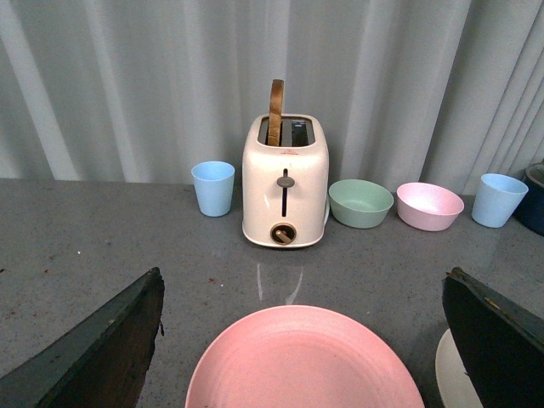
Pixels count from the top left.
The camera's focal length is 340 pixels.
Prompt: Would moving the gripper 120 millimetres in its pointing direction leave it still before the pink plate at [301, 365]?
Response: Yes

Prompt: In the wrist cam, what up/down offset separates the end effector's pointing axis from the pink plate at [301, 365]? Answer in millimeters. Leave out the unit. Positive means down.
Response: 280

Prompt: L/R offset to the pink plate at [301, 365] from the tips? Answer in millimeters. Leave out the unit. Count right as positive.
Response: 25

